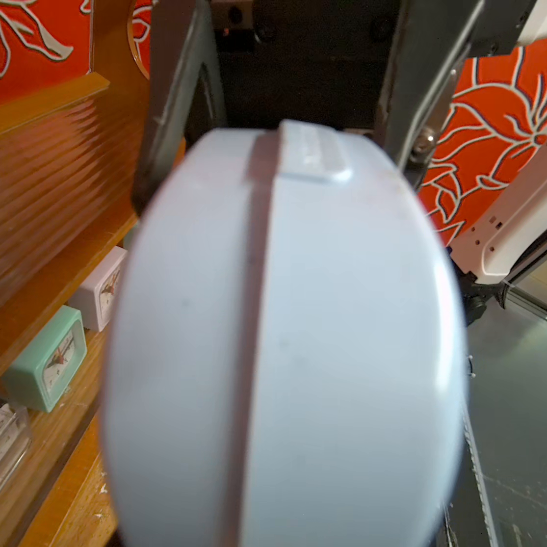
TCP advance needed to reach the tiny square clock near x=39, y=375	11.9 centimetres
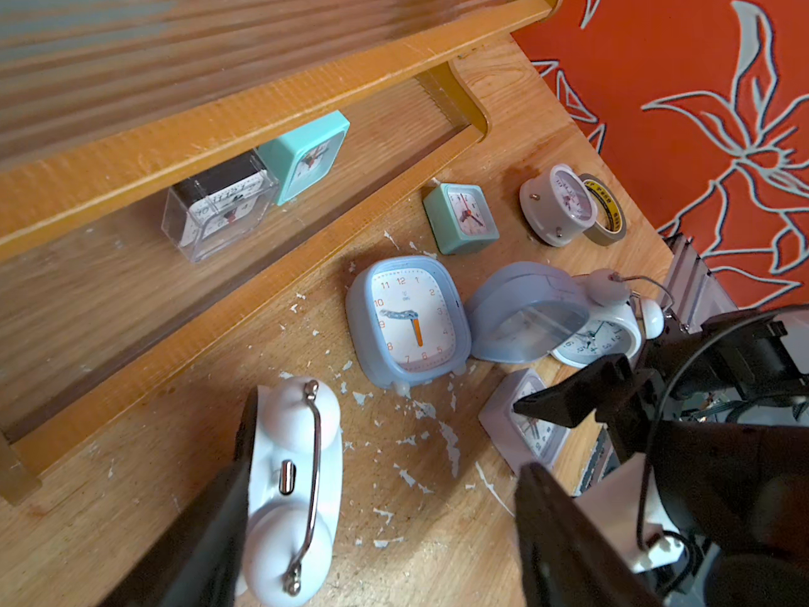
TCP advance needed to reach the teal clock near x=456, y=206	32.4 centimetres
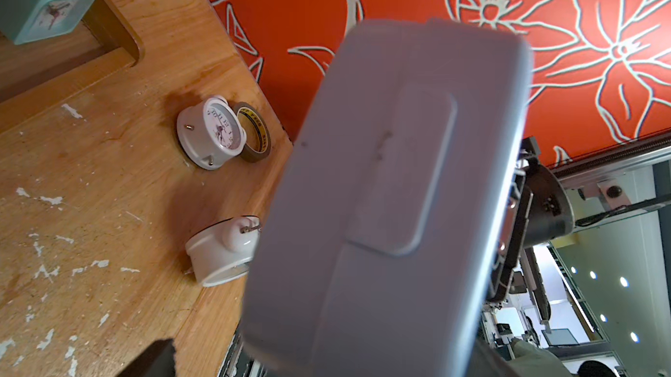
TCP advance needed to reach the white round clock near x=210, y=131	33.3 centimetres
